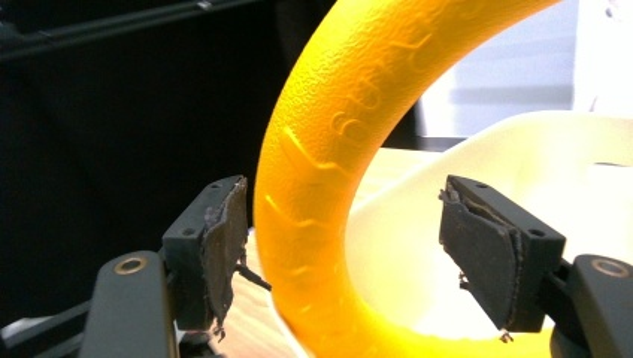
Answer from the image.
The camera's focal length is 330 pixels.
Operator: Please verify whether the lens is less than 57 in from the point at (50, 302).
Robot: Yes.
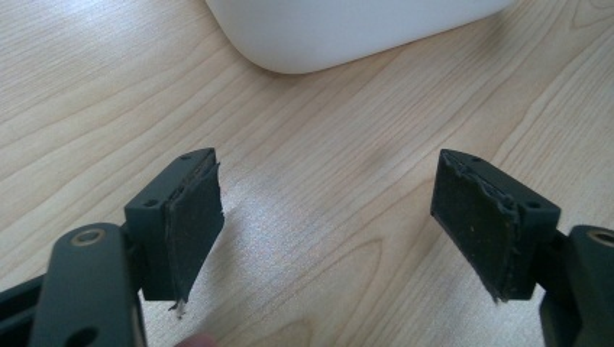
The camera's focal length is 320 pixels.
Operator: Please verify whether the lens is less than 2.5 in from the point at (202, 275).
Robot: No.
